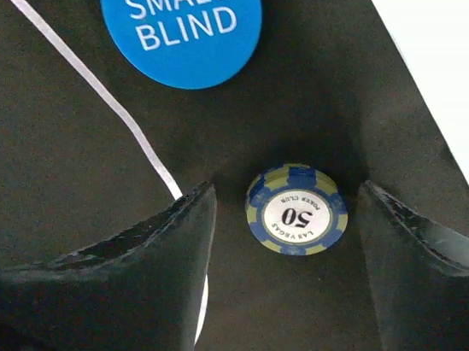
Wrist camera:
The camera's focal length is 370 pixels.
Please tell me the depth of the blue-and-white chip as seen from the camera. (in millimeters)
It's roughly 143 mm from the lens.

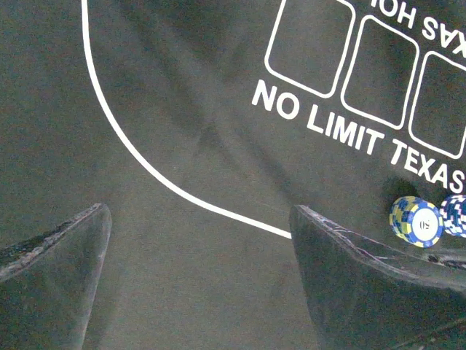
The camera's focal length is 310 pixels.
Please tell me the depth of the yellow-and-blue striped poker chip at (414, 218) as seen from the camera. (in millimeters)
It's roughly 271 mm from the lens.

